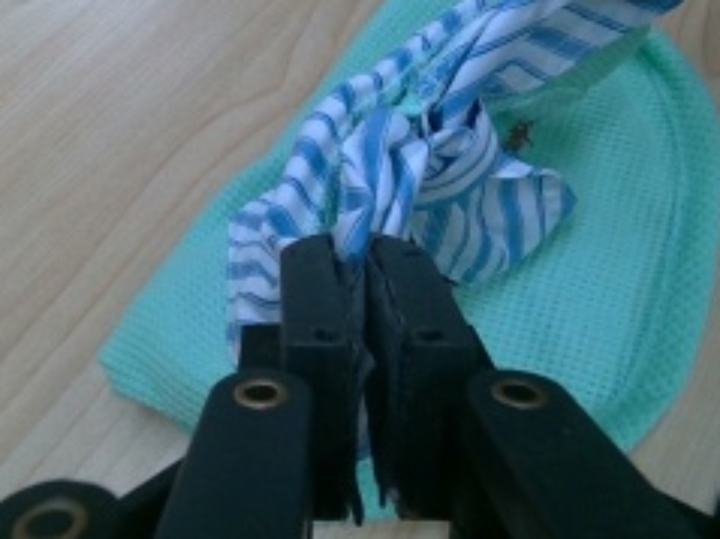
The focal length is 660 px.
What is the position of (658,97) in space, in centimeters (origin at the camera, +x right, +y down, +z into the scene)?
(9.2, -5.4, 21.4)

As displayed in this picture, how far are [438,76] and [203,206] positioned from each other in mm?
97

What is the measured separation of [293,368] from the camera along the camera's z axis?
76 mm

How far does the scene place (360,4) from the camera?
0.773 ft

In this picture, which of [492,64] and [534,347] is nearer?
[492,64]

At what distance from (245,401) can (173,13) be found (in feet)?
0.671

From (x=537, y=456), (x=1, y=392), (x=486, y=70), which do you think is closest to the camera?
(x=537, y=456)

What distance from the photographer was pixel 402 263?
91 mm

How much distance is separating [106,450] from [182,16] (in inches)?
6.09

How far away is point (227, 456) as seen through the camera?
0.199 feet

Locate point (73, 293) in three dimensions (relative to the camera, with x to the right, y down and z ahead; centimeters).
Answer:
(-8.5, 0.7, 18.5)

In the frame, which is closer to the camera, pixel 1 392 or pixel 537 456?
pixel 537 456

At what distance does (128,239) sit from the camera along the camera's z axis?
194 millimetres

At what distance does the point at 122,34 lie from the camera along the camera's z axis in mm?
227

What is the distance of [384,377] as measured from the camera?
84 mm

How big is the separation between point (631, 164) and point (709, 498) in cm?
9.5

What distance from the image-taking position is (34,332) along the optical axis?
0.180 metres
